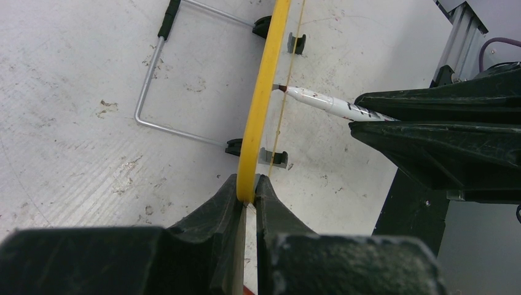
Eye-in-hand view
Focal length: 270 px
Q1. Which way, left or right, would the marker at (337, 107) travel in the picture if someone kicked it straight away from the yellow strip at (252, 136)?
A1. Right

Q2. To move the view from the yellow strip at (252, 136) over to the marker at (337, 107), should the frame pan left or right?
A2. Right

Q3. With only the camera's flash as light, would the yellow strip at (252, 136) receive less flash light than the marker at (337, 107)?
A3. No

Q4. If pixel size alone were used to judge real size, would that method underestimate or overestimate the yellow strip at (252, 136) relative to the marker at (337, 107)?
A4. Overestimate

